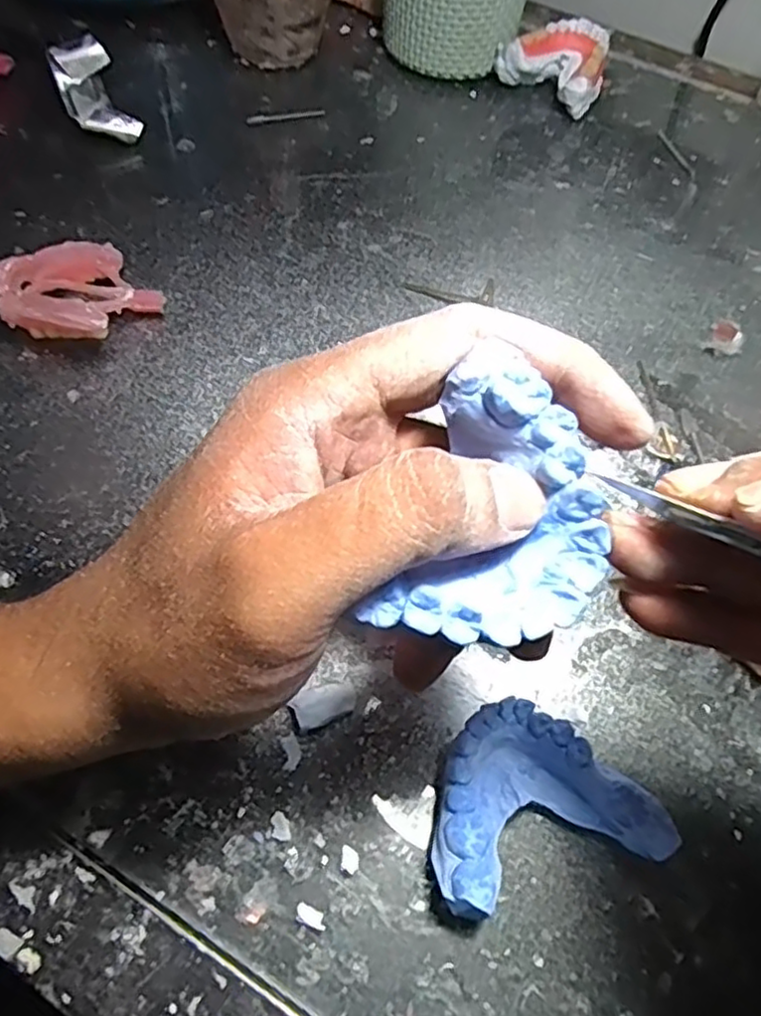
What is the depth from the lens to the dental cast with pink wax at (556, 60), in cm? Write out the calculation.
Edge pixels: (499, 48), (597, 98)
Real span parallel to the image plane ~ 7.0 cm
Span in pixels = sqrt((597 - 499)**2 + (98 - 48)**2) = 110 px
Focal length ~ 680 px
Distance = focal length * real span / span in pixels = 680 * 7.0 / 110 = 43.3 cm
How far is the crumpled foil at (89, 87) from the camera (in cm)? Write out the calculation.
Edge pixels: (76, 40), (130, 145)
Real span parallel to the image plane ~ 6.6 cm
Span in pixels = sqrt((130 - 76)**2 + (145 - 40)**2) = 118 px
Distance = focal length * real span / span in pixels = 680 * 6.6 / 118 = 38.0 cm
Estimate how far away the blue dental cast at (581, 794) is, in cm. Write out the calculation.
Edge pixels: (436, 886), (667, 810)
Real span parallel to the image plane ~ 7.6 cm
Span in pixels = sqrt((667 - 436)**2 + (886 - 810)**2) = 243 px
Distance = focal length * real span / span in pixels = 680 * 7.6 / 243 = 21.3 cm
